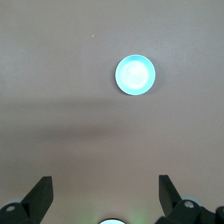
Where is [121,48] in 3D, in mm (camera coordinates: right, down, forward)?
(29, -199, 569)

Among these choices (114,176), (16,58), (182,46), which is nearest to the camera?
(182,46)

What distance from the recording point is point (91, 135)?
0.633 m

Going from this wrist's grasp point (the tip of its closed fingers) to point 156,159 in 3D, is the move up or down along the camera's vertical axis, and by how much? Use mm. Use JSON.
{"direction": "down", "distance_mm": 108}

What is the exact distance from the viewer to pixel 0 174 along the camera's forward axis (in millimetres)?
687

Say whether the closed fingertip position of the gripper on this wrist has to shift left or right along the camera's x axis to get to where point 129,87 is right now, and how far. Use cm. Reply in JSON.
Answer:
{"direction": "right", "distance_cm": 6.2}

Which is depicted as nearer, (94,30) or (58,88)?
(94,30)

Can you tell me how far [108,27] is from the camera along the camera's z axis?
559 mm

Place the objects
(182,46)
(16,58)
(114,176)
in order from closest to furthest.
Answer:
(182,46)
(16,58)
(114,176)

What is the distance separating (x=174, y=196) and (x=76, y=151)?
0.567 metres

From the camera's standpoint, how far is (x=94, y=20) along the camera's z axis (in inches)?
21.92

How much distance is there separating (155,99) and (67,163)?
389 millimetres

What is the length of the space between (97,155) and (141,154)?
154 millimetres

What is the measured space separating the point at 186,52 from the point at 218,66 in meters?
0.114

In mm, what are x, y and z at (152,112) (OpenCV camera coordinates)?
(136, 1, 602)

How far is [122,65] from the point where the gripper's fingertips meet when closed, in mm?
452

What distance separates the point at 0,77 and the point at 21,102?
10.7 centimetres

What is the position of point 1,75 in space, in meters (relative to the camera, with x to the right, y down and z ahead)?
(-0.370, -0.122, 0.611)

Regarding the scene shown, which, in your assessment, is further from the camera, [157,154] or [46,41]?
[157,154]

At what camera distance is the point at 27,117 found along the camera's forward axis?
0.635m

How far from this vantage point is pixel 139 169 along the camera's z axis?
64.6 cm

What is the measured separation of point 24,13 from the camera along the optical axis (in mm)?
567

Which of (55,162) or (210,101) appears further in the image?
(55,162)

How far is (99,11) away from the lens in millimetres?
551

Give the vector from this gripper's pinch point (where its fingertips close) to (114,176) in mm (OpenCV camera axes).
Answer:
(13, 174, 494)

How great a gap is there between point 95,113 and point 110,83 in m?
0.114

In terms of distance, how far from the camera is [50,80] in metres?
0.604
